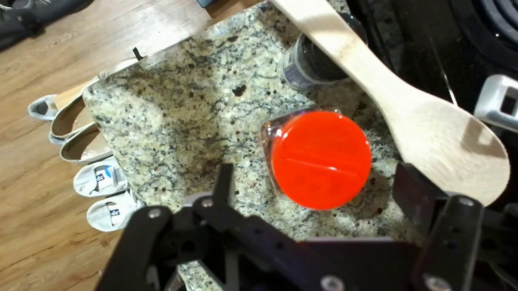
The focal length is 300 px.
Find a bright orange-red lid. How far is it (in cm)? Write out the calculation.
Location: (321, 150)
Edge pixels: (273, 171), (369, 148)
Size in the image = √((369 − 273)² + (171 − 148)²) = 99 px
True size ≈ 5.5 cm
Distance = focal length × true size ÷ size in the image = 300 × 5.5 ÷ 99 = 16.7 cm
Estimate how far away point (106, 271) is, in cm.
8.1
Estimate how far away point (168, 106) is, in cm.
29.8
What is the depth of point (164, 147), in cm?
30.3
